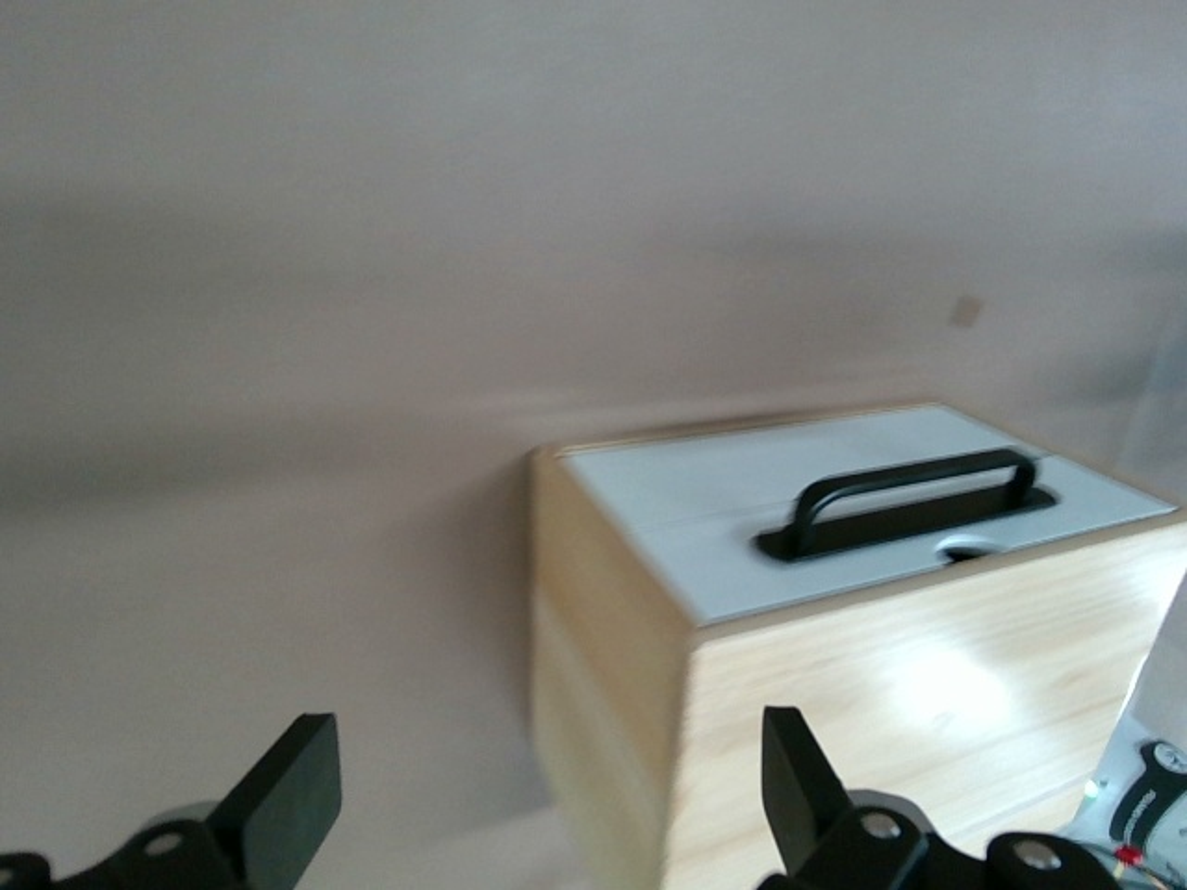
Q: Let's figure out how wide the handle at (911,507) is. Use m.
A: Somewhere near 0.038 m.
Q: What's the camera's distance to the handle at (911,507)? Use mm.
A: The handle at (911,507) sits about 385 mm away.
